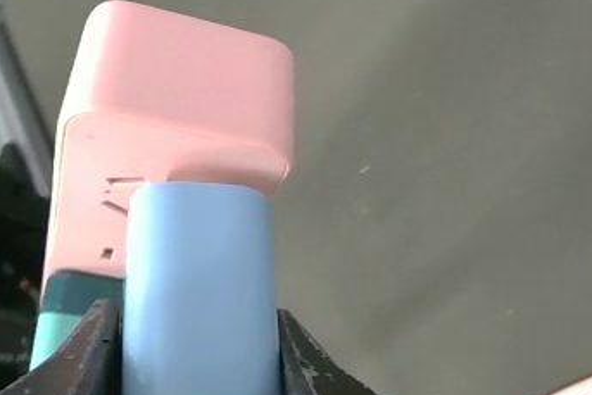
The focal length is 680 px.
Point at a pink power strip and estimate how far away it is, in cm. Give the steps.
Position in the image: (175, 95)
Opposite edges: (55, 137), (291, 158)
Apparent span = sqrt((291 - 55)^2 + (158 - 137)^2) = 237 px
Physical span: about 4.7 cm
Distance = focal length * physical span / apparent span = 680 * 4.7 / 237 = 13.5 cm
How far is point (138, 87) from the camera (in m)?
0.130
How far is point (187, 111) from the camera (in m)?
0.131
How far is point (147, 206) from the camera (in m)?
0.130
